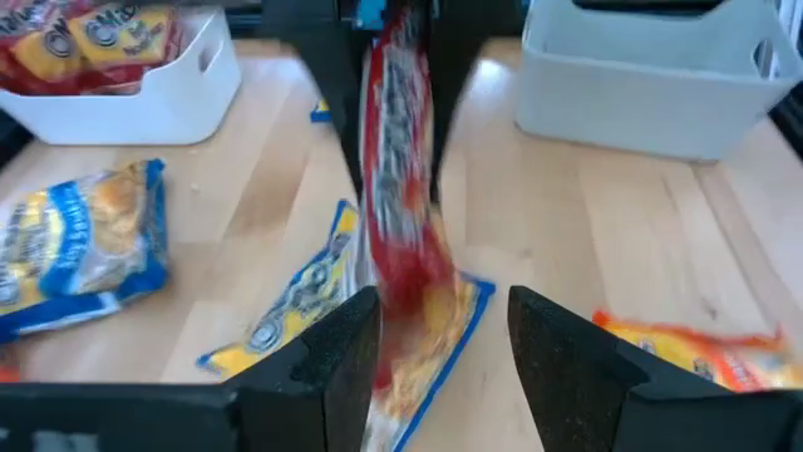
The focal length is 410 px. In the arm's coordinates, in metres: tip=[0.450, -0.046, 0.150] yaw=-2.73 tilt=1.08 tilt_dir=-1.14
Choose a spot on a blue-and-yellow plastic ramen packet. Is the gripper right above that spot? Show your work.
Blue-and-yellow plastic ramen packet: at (84, 240)
Spot straight below the gripper: (432, 448)
Error right in the picture ≈ -0.244 m
Error up in the picture ≈ 0.127 m
Picture right, in the arm's axes = (cos(yaw), sin(yaw)) = (cos(-2.73), sin(-2.73)) = (-0.916, -0.400)
Picture up, in the arm's axes = (-sin(yaw), cos(yaw)) = (0.400, -0.916)
Move = error right · picture right + error up · picture up = -0.244 · (-0.916, -0.400) + 0.127 · (0.400, -0.916) = (0.274, -0.019) m
Goal = tip + move = (0.450, -0.046) + (0.274, -0.019) = (0.724, -0.065) m
Length of the move = √(0.274² + (-0.019)²) = 0.275 m
Lined up (within 0.02 m)? 0.275 ≥ 0.02, so no
